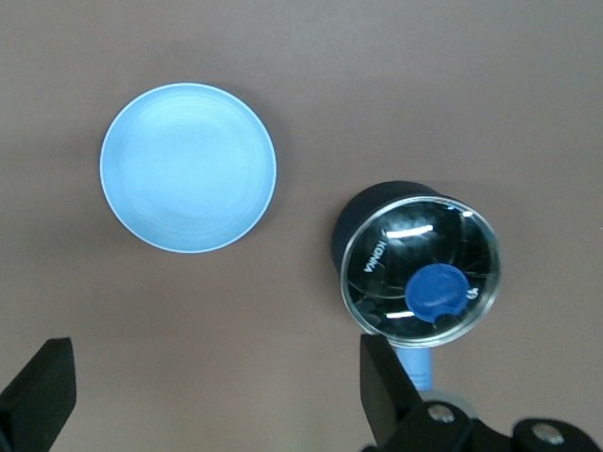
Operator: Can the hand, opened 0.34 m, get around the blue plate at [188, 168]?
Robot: yep
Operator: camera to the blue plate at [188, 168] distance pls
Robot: ~0.565 m
